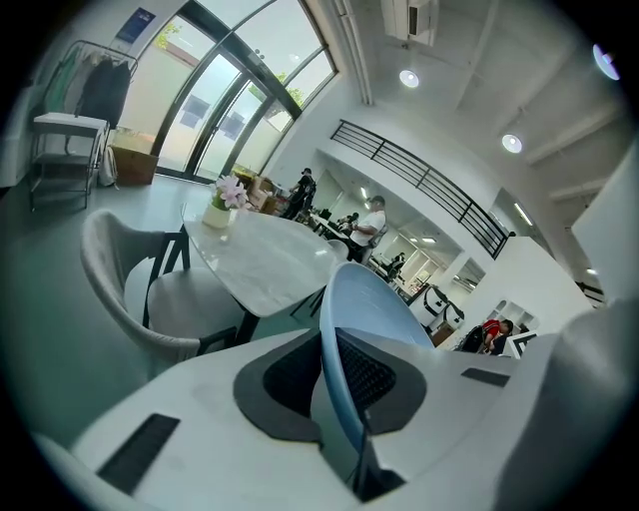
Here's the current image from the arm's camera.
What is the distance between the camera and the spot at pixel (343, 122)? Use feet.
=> 12.7 ft.
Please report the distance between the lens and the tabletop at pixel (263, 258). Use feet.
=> 1.8 ft.
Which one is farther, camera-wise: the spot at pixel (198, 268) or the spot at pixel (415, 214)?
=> The spot at pixel (415, 214).
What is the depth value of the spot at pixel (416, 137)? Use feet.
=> 10.6 ft.
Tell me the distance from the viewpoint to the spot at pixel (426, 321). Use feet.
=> 9.4 ft.
